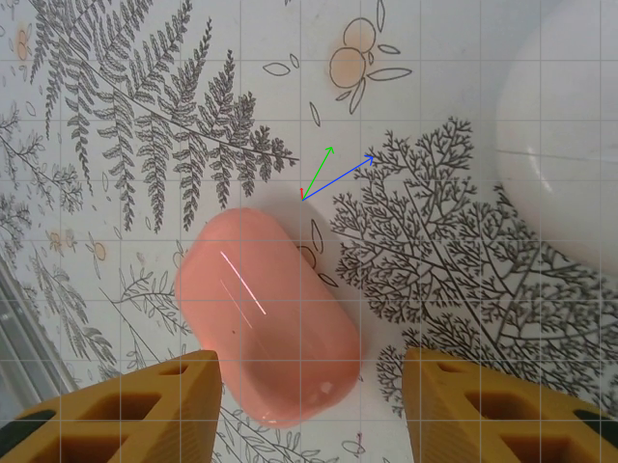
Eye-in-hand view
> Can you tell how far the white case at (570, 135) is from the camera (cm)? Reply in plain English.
5.7 cm from the camera.
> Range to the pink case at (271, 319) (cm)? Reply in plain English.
It's roughly 9.8 cm from the lens.
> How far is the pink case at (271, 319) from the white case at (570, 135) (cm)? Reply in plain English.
roughly 7.4 cm
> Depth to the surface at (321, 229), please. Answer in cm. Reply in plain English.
10.6 cm.
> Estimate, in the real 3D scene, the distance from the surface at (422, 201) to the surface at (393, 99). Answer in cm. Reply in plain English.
I get 2.5 cm.
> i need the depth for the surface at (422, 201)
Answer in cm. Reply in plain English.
8.9 cm.
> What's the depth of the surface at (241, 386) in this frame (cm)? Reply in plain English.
It's about 10.4 cm away.
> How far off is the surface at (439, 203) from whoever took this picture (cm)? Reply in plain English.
It's roughly 8.7 cm from the lens.
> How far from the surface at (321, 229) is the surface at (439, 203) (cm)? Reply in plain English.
Around 3.3 cm, point to point.
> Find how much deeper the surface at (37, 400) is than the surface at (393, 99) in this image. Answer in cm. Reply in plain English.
The surface at (37, 400) is 16.0 cm farther back.
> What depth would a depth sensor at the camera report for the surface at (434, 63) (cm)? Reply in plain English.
About 8.3 cm.
